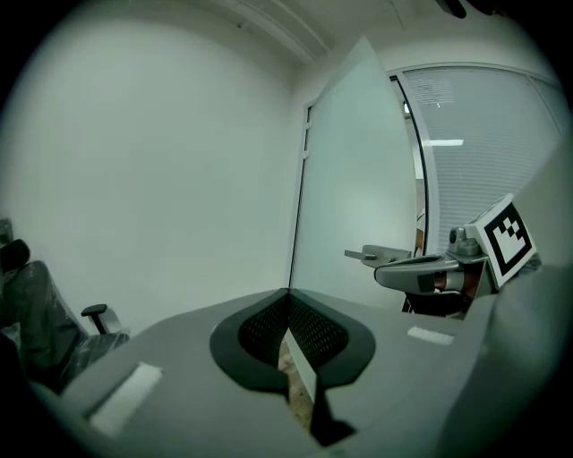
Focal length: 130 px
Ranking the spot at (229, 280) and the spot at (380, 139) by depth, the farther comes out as the spot at (229, 280).
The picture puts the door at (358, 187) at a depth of 74.1 centimetres.
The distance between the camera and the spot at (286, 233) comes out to 107.4 centimetres.
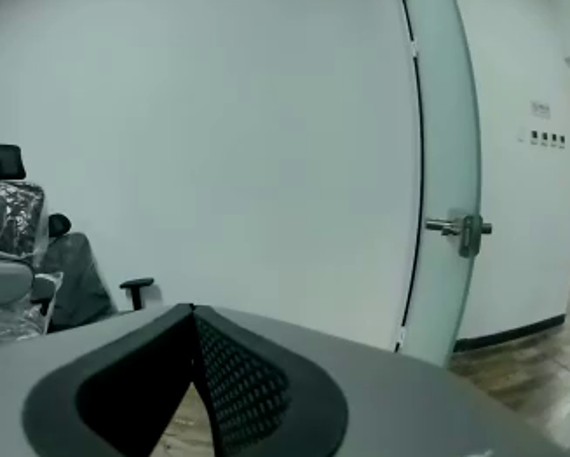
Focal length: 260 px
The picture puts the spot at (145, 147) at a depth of 117.0 centimetres.
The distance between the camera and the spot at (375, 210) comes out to 130.0 centimetres.
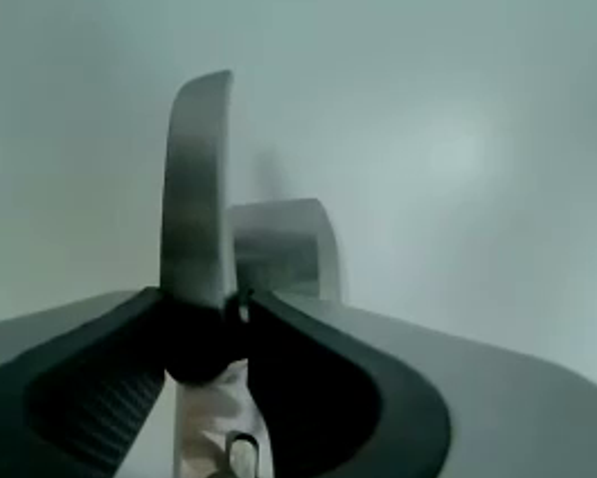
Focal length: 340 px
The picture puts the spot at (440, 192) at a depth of 17.1 centimetres.
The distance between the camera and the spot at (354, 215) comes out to 18.1 centimetres.
